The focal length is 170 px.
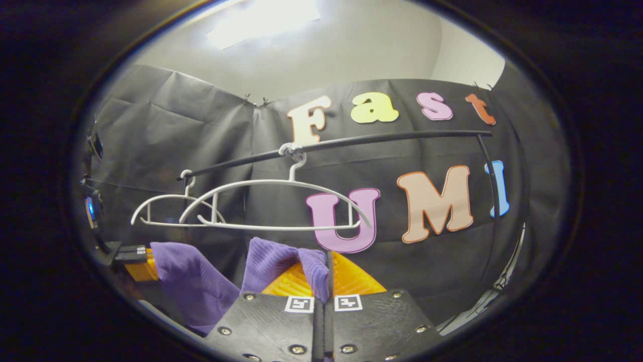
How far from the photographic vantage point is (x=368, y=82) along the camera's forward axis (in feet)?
2.599

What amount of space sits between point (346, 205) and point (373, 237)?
18.0 cm

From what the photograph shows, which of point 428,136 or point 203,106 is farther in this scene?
point 203,106

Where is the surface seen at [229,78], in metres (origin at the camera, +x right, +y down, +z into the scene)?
(-0.544, -0.709, 0.624)

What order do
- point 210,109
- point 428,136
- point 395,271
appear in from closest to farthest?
point 428,136 < point 395,271 < point 210,109

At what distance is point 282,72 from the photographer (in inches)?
32.60

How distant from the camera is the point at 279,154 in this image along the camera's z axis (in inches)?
12.76

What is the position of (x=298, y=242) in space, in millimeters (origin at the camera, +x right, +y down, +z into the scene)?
(-104, 286, 660)

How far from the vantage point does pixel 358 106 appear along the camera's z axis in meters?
0.742

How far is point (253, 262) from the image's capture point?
0.122 m

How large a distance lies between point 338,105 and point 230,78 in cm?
68.3

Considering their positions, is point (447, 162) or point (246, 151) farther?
point (246, 151)

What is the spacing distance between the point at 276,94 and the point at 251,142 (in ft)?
1.765

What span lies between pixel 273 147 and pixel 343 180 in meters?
0.429

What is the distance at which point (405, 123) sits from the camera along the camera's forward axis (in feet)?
2.109

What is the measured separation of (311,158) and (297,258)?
64.0 centimetres

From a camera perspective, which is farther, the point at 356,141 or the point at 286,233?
the point at 286,233

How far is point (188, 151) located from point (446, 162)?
1.104 metres

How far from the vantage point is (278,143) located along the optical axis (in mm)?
808

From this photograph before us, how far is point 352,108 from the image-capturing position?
2.455 feet

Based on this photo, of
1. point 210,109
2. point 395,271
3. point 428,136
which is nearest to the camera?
point 428,136

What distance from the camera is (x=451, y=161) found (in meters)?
0.516

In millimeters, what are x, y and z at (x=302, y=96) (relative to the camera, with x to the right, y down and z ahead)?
(-131, -648, 893)
